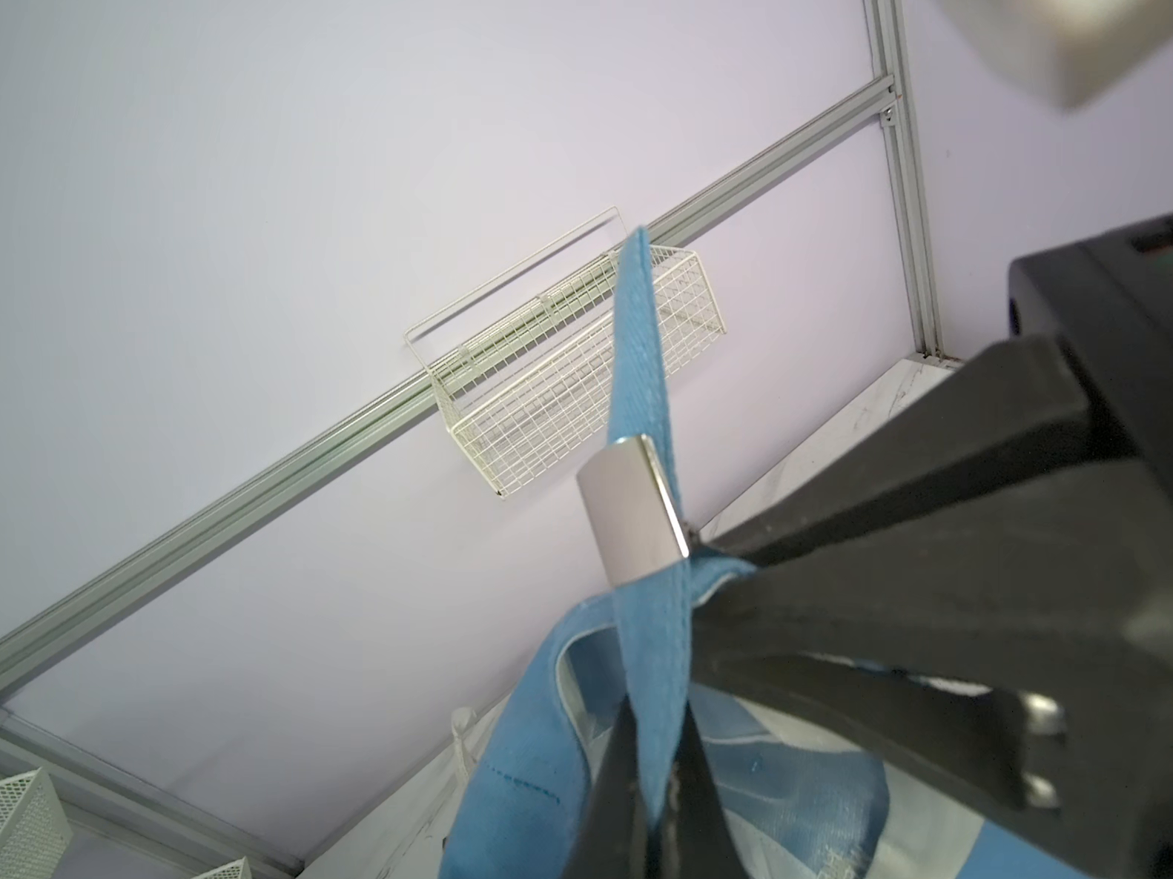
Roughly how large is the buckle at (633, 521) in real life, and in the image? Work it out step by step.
Actual size: about 2.1 cm
Opposite edges: (608, 445), (651, 573)
Size in the image = sqrt((651 - 608)^2 + (573 - 445)^2) = 135 px
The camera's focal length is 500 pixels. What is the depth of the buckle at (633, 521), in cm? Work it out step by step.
Depth = focal length * actual size / size in the image = 500 * 2.1 / 135 = 7.8 cm
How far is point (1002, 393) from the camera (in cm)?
7.1
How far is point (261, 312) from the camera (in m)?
0.449
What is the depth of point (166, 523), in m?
0.469
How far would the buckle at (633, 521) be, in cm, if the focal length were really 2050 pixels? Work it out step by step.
Depth = focal length * actual size / size in the image = 2050 * 2.1 / 135 = 31.9 cm
